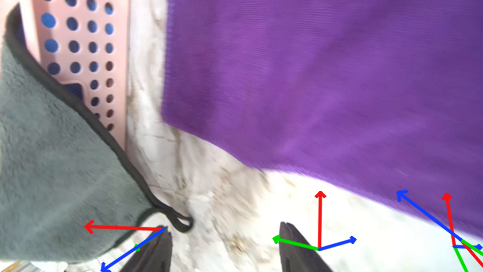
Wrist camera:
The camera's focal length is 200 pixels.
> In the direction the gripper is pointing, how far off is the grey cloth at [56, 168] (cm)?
5.1 cm
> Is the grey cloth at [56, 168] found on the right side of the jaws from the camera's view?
No
